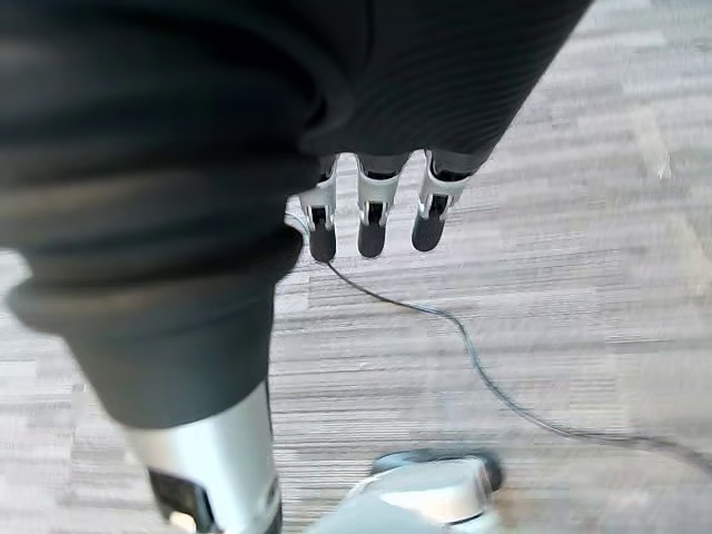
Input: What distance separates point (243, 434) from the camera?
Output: About 6.2 centimeters.
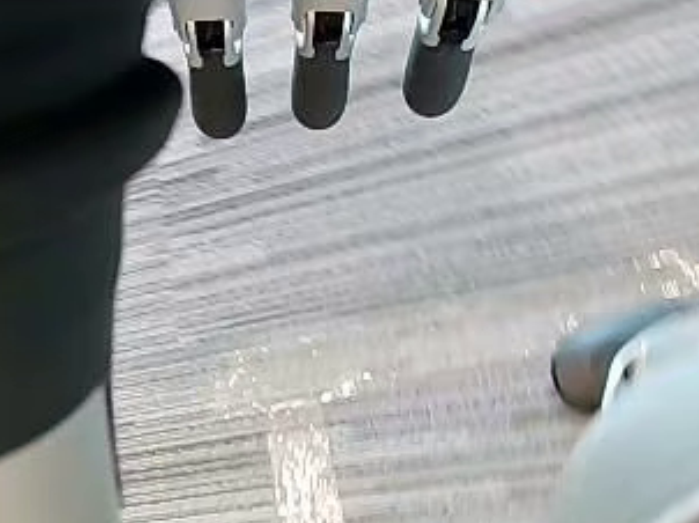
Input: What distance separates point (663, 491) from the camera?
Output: About 22.3 centimeters.
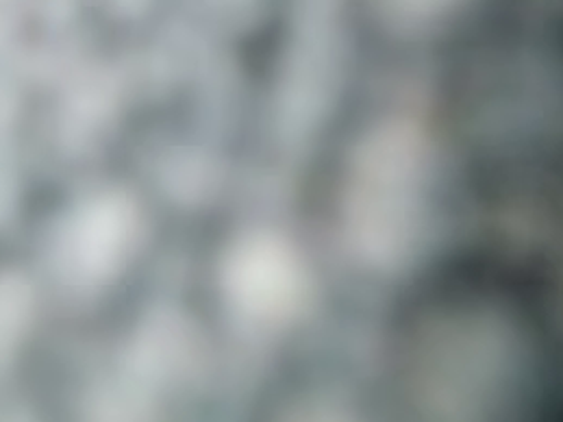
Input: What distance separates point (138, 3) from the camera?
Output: About 7.4 centimeters.
